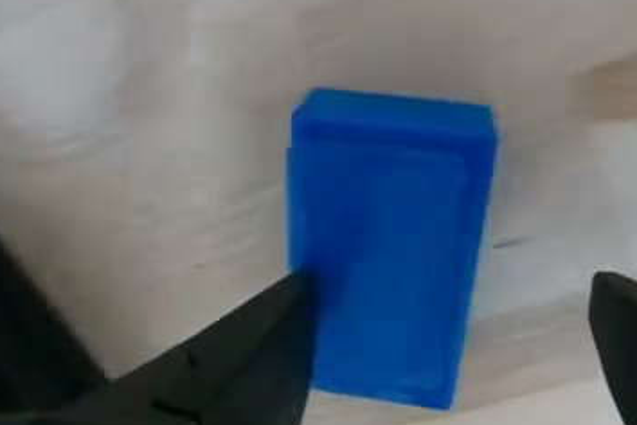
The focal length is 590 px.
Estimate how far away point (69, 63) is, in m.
0.111
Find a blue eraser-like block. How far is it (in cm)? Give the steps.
Position in the image: (389, 238)
Endpoints: (289, 238), (477, 259)
Apparent size = sqrt((477 - 289)**2 + (259 - 238)**2) = 189 px
Real size ~ 3.5 cm
Distance from the camera = focal length * real size / apparent size = 590 * 3.5 / 189 = 10.9 cm
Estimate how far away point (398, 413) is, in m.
0.145
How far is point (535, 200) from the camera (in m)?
0.115
